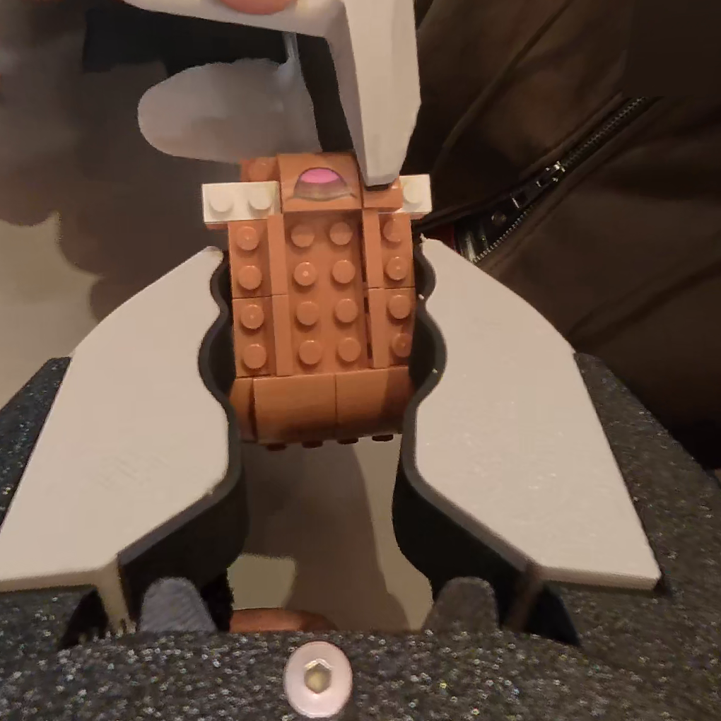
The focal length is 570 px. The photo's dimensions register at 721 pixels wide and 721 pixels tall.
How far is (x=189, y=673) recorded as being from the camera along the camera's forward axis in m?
0.053

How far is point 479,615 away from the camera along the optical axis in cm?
6.2

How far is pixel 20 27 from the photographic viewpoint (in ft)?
0.675

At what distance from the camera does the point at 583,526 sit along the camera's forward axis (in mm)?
72

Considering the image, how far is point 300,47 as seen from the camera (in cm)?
14.4

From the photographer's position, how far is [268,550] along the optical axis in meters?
0.168

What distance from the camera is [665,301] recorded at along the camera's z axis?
257mm

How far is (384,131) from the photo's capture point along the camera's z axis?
0.348ft

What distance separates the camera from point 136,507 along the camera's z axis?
0.229 feet
